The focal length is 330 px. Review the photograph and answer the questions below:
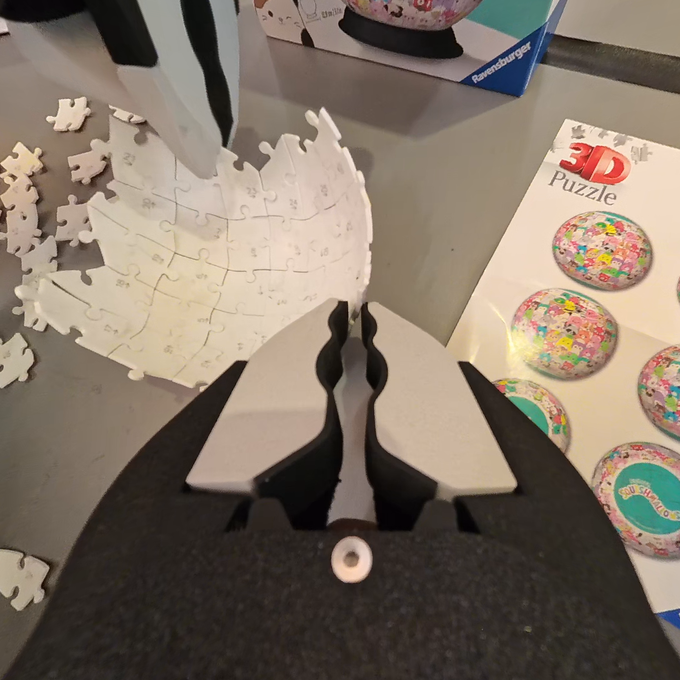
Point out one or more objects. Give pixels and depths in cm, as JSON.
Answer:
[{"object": "instruction sheet", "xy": [600, 321], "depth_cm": 15.3}, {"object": "grey table", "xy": [430, 173], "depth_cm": 19.1}, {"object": "puzzle box", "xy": [409, 3], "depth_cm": 17.3}, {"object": "half-built puzzle ball shell", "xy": [218, 279], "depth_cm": 18.0}]

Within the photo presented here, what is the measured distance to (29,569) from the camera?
19.1 cm

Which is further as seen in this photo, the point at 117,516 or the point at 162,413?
the point at 162,413

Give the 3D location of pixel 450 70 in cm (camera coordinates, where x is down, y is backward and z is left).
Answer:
(-16.6, -19.4, -6.9)

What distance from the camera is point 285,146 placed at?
0.152m

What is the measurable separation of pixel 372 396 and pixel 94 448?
16.6cm

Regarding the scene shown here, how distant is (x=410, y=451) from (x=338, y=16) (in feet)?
0.855

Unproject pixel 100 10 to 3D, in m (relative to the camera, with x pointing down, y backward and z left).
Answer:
(-0.091, -0.092, 0.065)

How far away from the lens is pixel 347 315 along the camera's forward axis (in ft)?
0.409

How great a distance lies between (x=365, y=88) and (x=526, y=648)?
10.61 inches

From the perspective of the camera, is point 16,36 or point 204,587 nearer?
point 204,587

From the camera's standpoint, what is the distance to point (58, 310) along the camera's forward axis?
0.139 meters

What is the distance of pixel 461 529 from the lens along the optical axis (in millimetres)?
60

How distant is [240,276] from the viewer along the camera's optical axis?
18.1 cm

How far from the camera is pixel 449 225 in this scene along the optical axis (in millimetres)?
182

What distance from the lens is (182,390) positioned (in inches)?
7.74

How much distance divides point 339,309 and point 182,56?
0.103m

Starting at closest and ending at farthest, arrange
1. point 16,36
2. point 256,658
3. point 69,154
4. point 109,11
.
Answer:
point 256,658 < point 109,11 < point 16,36 < point 69,154
